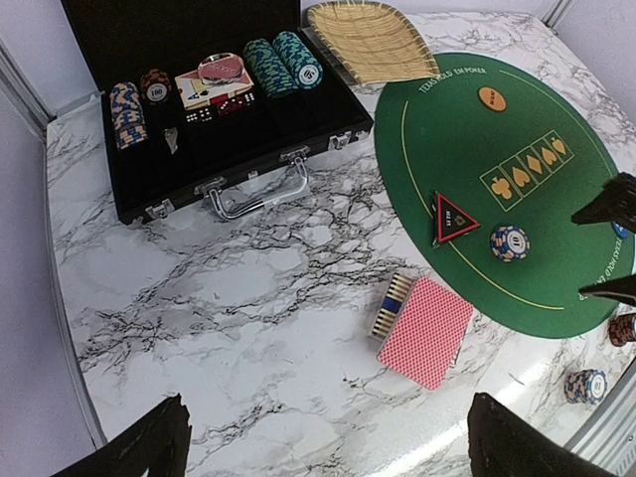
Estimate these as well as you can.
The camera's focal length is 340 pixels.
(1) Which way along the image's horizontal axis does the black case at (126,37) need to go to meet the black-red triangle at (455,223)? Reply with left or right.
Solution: Right.
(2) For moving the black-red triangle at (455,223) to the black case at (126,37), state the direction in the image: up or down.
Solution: Up.
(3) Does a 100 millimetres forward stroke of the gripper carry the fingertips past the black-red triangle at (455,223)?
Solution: No.
